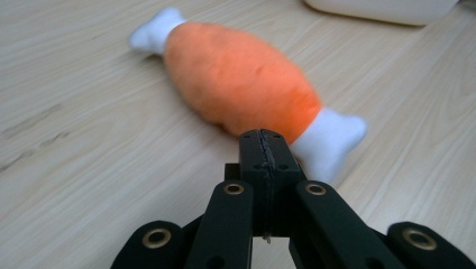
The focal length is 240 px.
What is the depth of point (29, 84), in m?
0.192
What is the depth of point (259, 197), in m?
0.080
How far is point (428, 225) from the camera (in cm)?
16.5
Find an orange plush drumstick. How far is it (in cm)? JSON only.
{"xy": [241, 85], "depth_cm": 15.0}
